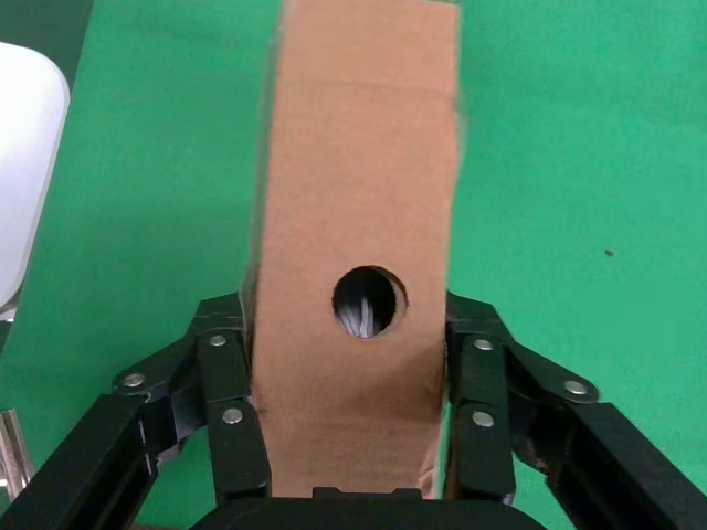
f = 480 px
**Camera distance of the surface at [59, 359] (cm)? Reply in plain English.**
It's about 33.1 cm away.

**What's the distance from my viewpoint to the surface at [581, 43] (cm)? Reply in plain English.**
Approximately 40.6 cm.

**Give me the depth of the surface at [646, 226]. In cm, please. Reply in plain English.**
Looks like 38.7 cm.

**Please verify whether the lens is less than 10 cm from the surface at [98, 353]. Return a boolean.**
false

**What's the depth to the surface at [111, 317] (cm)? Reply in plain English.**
Looks like 34.0 cm.

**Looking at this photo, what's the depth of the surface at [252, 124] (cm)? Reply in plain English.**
Roughly 36.7 cm.

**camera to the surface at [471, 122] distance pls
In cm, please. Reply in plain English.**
38.9 cm.

